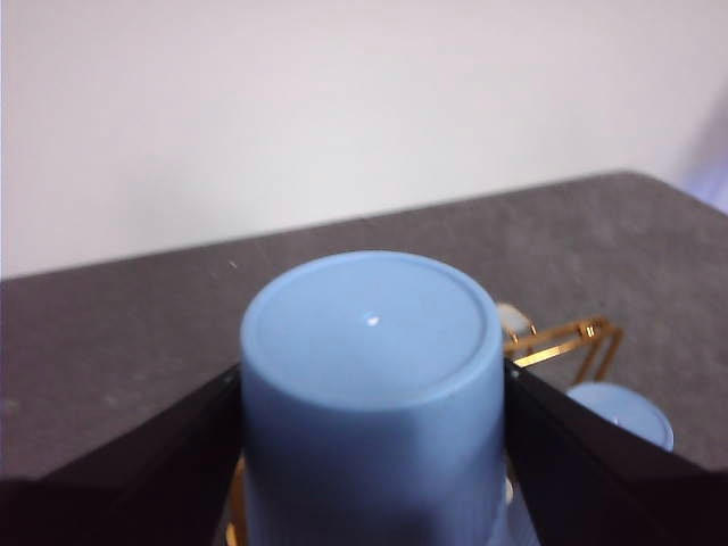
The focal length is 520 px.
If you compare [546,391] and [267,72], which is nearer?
[546,391]

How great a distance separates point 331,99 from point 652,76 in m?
0.538

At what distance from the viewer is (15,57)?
0.470 meters

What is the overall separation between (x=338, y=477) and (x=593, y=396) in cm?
24.5

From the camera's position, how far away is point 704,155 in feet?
3.241

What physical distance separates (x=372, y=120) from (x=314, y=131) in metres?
0.078

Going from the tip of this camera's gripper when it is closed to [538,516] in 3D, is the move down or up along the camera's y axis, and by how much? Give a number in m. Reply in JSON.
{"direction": "down", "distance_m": 0.023}

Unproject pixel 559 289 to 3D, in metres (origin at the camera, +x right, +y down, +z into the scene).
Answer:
(0.232, 0.020, 0.646)

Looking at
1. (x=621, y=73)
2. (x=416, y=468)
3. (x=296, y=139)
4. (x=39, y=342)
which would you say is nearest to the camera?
(x=416, y=468)

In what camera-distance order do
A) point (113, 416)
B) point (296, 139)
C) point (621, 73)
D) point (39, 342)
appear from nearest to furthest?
1. point (113, 416)
2. point (39, 342)
3. point (296, 139)
4. point (621, 73)

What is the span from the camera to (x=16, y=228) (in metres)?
0.546

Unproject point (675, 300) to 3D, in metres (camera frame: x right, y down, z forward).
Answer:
(0.374, 0.034, 0.643)

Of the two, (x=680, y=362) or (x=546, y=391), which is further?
(x=680, y=362)

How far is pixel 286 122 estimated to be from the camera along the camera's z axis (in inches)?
23.97

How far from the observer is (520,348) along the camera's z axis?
1.060ft

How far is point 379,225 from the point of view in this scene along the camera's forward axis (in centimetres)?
74.3

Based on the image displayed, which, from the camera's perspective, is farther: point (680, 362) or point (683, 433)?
point (680, 362)

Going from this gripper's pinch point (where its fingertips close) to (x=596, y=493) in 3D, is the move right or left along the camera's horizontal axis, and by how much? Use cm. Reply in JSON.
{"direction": "right", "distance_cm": 3.6}

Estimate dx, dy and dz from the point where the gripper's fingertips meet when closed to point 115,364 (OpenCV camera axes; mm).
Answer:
(-244, 60, 361)

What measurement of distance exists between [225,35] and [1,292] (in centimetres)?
36.9

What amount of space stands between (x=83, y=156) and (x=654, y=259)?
72.0cm

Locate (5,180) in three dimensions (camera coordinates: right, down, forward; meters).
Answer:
(-0.367, -0.093, 0.516)

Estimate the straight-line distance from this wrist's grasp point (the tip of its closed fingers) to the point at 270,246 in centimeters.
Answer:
56.5

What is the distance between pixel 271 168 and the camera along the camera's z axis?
63.4 cm

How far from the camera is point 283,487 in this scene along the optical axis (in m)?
0.098

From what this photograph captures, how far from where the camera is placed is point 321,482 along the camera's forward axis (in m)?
0.092
